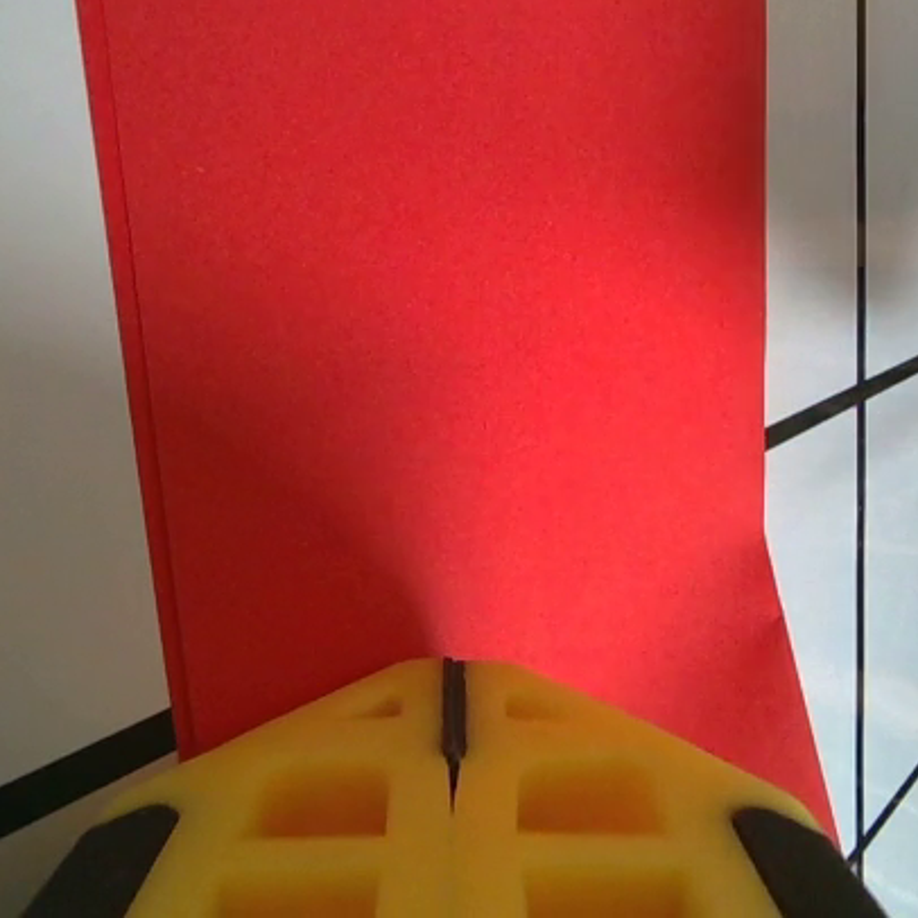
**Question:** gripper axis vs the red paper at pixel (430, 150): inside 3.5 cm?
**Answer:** nope

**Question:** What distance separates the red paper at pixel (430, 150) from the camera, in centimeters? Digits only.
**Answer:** 8.1

